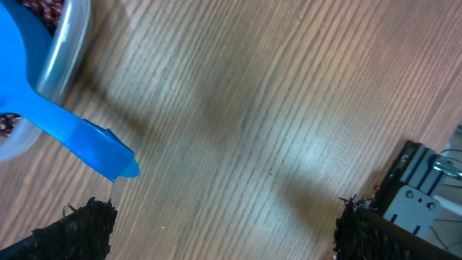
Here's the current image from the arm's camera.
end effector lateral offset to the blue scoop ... left by 8.9 cm
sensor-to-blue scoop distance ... 14.9 cm
